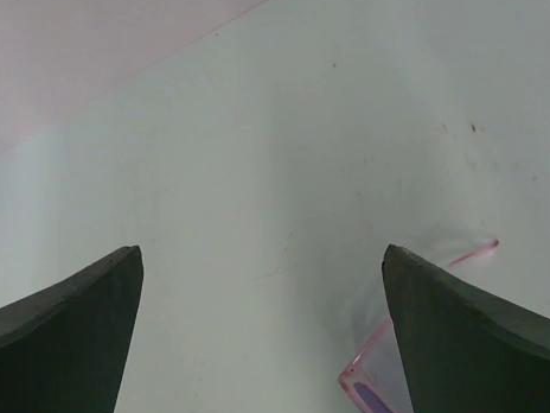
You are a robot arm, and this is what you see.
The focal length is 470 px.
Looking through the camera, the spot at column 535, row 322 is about 0.09 m away.
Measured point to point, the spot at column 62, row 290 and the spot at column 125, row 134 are 0.51 m apart.
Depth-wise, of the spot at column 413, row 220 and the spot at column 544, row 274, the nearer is the spot at column 544, row 274.
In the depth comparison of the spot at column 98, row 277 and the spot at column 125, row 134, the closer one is the spot at column 98, row 277.
